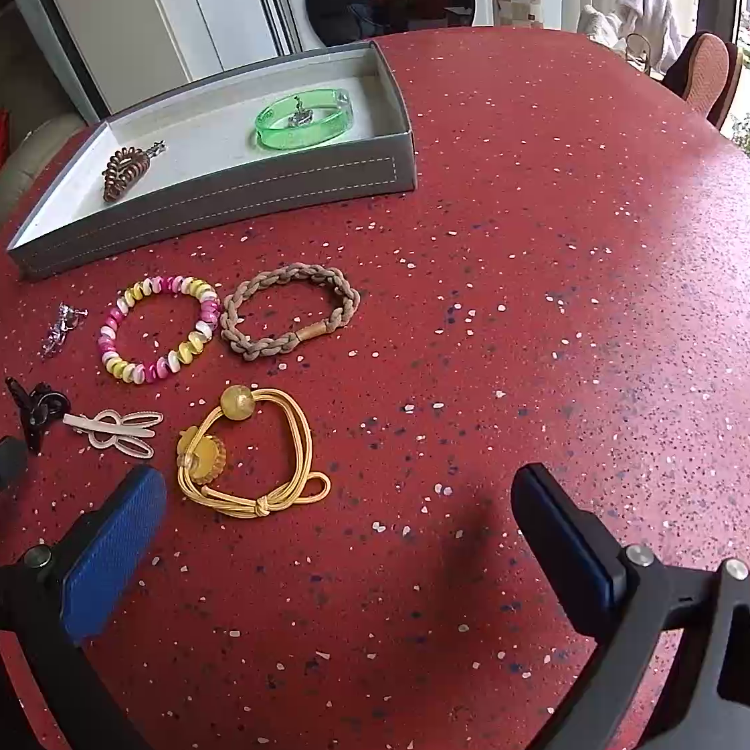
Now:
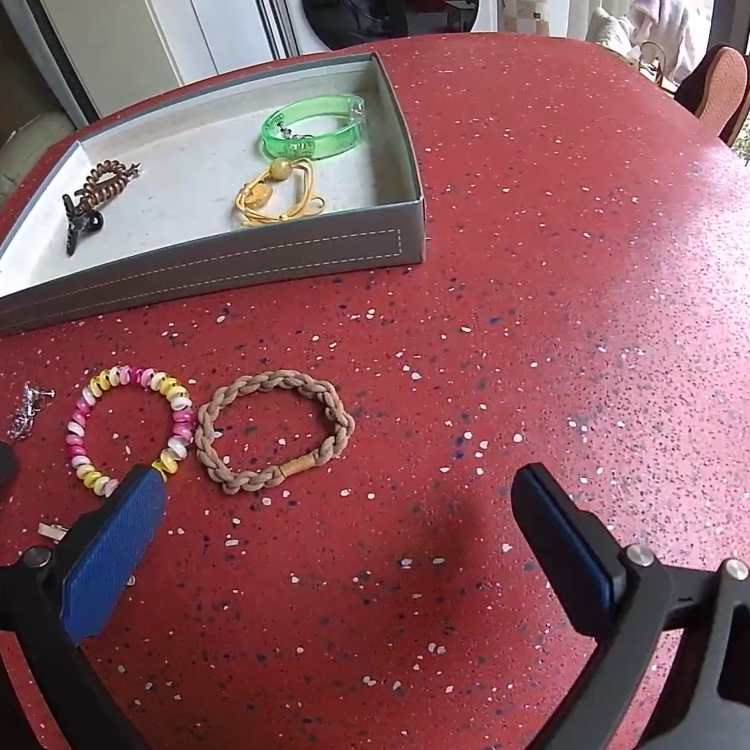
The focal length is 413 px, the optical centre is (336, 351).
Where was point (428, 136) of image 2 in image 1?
[420, 107]
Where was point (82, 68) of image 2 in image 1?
[97, 71]
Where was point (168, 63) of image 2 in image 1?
[180, 67]
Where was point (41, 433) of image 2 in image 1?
[73, 346]
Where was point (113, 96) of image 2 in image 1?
[127, 96]
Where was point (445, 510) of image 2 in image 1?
[441, 362]
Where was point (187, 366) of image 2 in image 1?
[214, 275]
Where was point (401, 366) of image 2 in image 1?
[398, 260]
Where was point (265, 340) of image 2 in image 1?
[282, 249]
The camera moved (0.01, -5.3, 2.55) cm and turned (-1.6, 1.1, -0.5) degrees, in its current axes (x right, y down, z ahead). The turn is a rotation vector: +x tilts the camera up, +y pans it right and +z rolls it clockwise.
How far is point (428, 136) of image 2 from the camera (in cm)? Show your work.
In image 1: (420, 107)
Lens distortion: too large to triangulate
Depth by eye ≈ 24.2 cm
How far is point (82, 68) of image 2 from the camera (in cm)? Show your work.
In image 1: (97, 71)
Lens distortion: too large to triangulate
Depth by eye ≈ 70.2 cm
